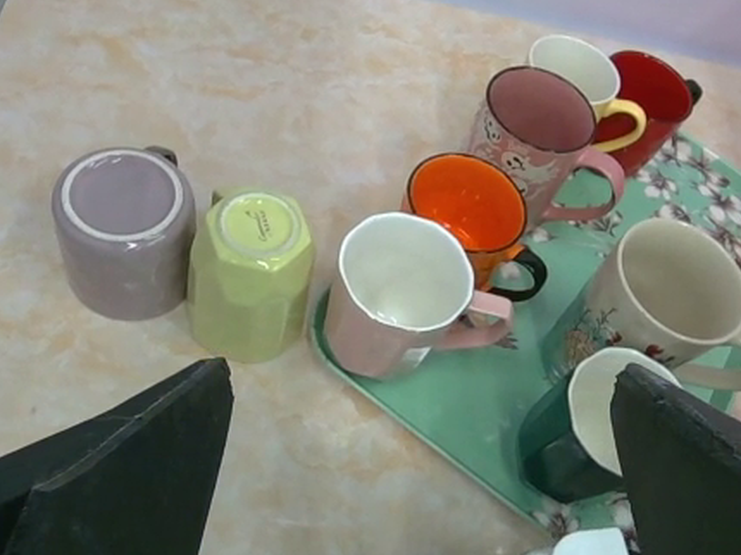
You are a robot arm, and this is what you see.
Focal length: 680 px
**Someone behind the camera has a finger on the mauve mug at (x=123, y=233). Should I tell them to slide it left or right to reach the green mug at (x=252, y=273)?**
Right

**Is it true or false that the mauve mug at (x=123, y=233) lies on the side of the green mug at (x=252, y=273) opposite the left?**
False

